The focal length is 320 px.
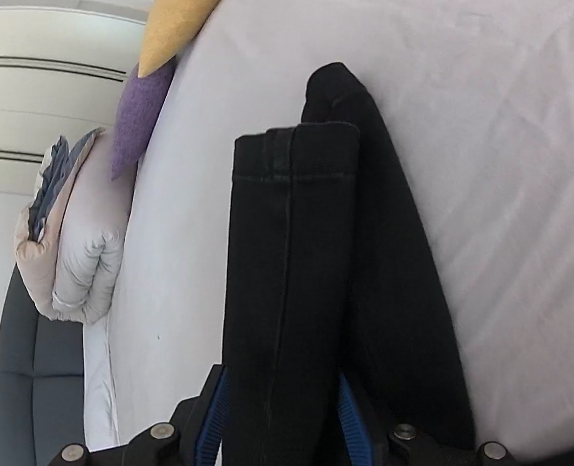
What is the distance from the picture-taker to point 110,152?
1080 millimetres

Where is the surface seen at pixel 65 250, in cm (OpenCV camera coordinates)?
(-74.1, 2.5, 85.0)

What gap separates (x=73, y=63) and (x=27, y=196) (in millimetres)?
1380

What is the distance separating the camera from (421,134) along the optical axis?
4.19 inches

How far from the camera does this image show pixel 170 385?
12.22 inches

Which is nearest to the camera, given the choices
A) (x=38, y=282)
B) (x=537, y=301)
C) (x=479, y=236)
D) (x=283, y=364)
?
(x=537, y=301)

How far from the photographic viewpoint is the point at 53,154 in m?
0.98

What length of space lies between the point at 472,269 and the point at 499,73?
0.228 ft

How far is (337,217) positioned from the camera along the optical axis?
105mm

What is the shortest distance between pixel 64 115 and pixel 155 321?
2862 millimetres

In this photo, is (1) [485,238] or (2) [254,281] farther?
(2) [254,281]

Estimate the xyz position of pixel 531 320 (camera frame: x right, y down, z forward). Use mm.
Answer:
(66, 20, 61)

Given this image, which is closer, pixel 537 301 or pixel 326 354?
pixel 537 301

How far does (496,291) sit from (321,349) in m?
0.06

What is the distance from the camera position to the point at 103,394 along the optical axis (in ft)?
3.35

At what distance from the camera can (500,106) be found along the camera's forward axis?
79mm

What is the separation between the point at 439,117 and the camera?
0.326ft

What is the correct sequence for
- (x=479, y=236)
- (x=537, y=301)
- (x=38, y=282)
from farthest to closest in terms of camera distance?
1. (x=38, y=282)
2. (x=479, y=236)
3. (x=537, y=301)

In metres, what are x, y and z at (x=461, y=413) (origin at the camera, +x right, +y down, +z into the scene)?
(0.057, 0.054, 0.075)

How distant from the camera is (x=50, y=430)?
1017 millimetres

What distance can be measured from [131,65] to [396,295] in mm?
3007

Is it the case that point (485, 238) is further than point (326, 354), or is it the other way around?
point (326, 354)

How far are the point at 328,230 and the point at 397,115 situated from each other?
0.197 feet
